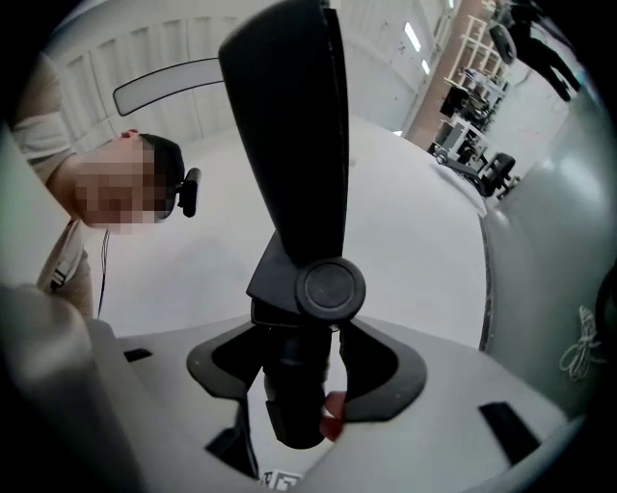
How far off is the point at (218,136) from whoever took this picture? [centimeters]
roughly 94.8 cm

